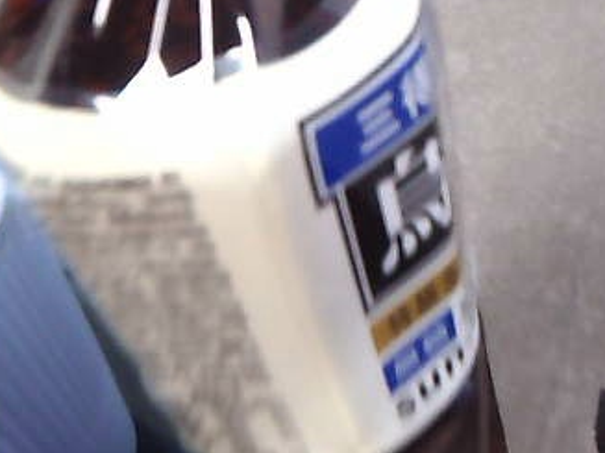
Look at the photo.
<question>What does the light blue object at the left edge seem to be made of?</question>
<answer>Probably plastic</answer>
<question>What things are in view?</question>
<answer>A dark bottle with a label, a ridged blue object and a grey surface</answer>
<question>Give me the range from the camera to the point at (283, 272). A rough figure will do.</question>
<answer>roughly 10 cm</answer>
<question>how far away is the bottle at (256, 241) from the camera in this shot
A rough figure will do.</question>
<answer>roughly 9 cm</answer>
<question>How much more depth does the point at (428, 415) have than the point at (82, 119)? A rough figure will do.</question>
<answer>roughly 3 cm</answer>
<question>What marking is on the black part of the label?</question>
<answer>A large white East Asian character</answer>
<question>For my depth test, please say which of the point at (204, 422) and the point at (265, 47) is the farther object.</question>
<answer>the point at (204, 422)</answer>
